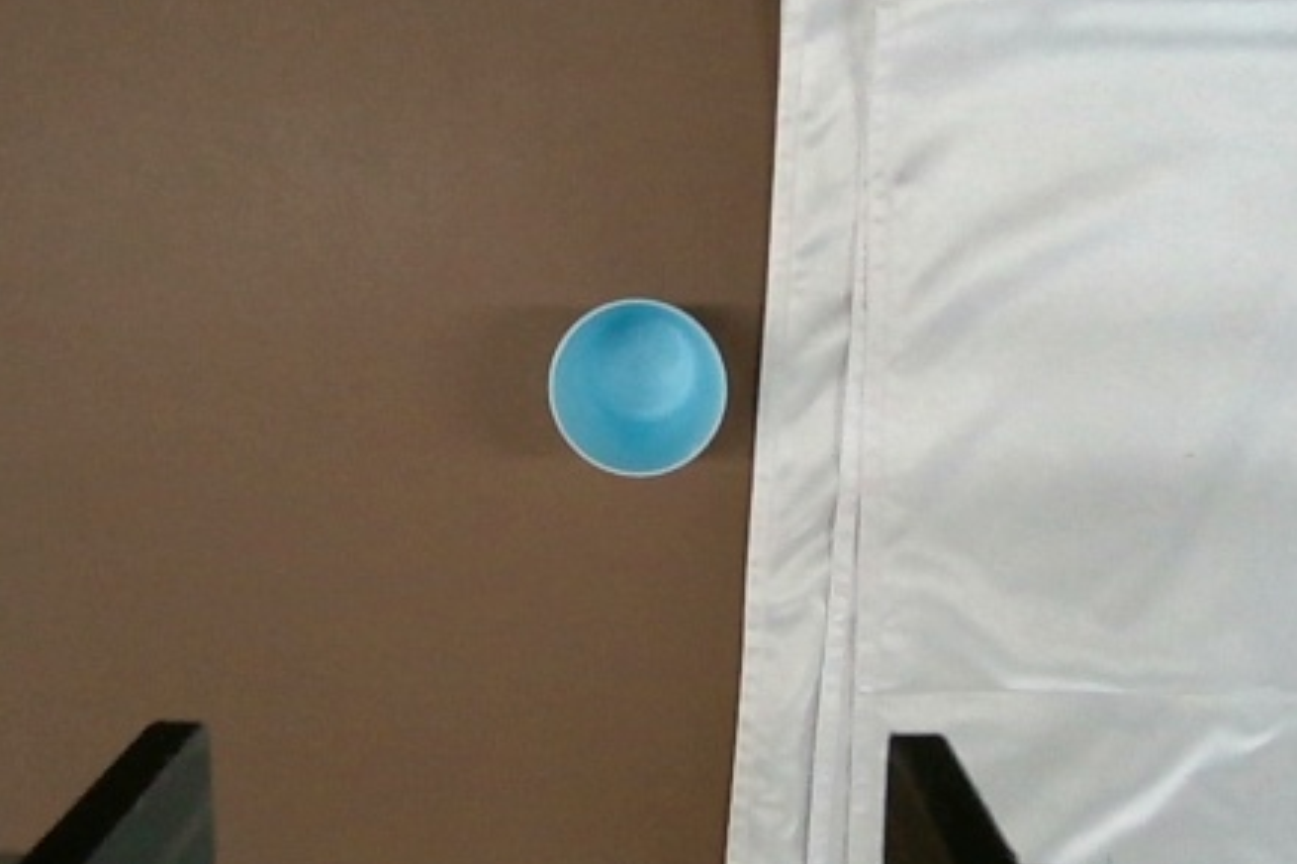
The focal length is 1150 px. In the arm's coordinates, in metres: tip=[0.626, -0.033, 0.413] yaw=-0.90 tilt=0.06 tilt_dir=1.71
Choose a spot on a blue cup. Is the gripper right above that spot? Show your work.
Blue cup: at (636, 375)
Going straight down, the gripper lands at: (646, 437)
Offset right in the picture ≈ -0.005 m
Offset up in the picture ≈ 0.028 m
Picture right, in the arm's axes = (cos(yaw), sin(yaw)) = (cos(-0.90), sin(-0.90)) = (0.622, -0.783)
Picture up, in the arm's axes = (-sin(yaw), cos(yaw)) = (0.783, 0.622)
Move = offset right × picture right + offset up × picture up = -0.005 × (0.622, -0.783) + 0.028 × (0.783, 0.622) = (0.019, 0.021) m
Goal = tip + move = (0.626, -0.033) + (0.019, 0.021) = (0.645, -0.012) m
Distance to move = √(0.019² + 0.021²) = 0.028 m
Lined up (within 0.02 m)? 0.028 ≥ 0.02, so no
